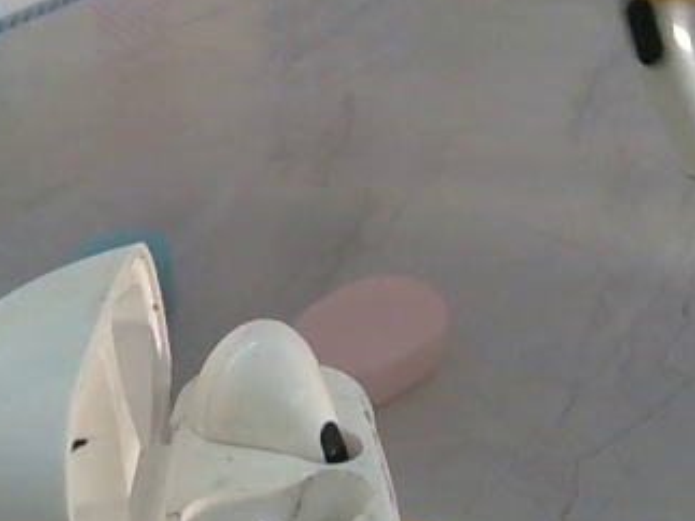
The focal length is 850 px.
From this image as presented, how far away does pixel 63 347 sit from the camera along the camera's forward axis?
0.061 meters

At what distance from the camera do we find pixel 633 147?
17.55 inches

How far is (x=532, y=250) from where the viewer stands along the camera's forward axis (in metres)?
0.377

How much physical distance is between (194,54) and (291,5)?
9.9 cm

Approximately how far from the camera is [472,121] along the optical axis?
0.465 metres

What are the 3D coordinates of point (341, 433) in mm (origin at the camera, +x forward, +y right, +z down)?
(80, -1, 16)

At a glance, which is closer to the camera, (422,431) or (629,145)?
(422,431)

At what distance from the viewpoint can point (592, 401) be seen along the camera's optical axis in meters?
0.309

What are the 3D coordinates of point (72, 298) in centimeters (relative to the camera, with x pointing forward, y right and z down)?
(6.9, -2.3, 0.3)

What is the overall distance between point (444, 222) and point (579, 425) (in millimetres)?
123

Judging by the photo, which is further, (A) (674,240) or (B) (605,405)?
(A) (674,240)

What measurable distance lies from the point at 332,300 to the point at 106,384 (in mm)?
244

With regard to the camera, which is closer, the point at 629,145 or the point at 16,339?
the point at 16,339

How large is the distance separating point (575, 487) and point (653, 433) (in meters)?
0.038

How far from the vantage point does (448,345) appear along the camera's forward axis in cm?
32.9

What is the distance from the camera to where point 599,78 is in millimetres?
505

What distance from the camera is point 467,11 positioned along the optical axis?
0.581 m
